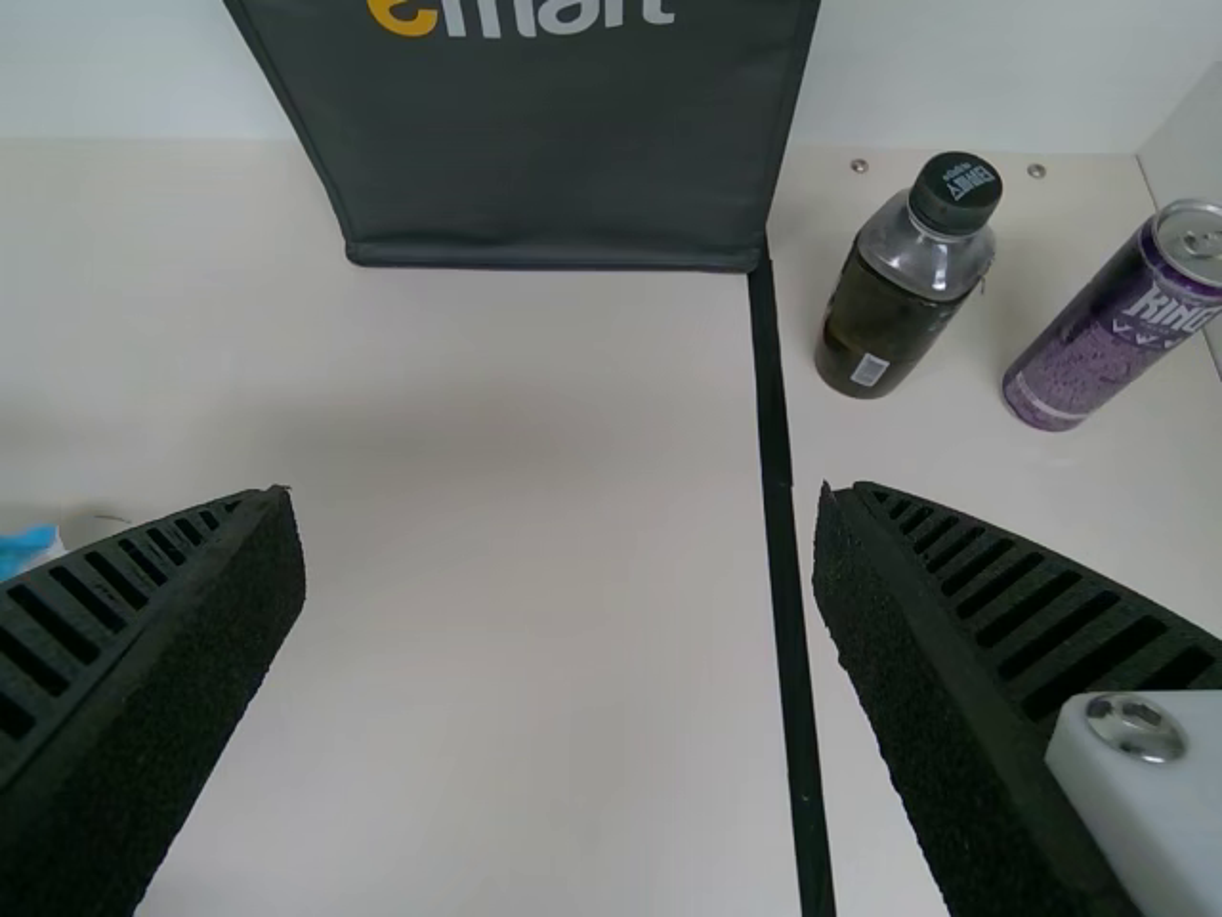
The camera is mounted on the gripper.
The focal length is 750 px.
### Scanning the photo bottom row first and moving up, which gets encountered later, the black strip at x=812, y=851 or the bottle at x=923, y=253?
The bottle.

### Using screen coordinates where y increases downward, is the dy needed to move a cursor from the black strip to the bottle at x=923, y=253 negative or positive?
Negative.

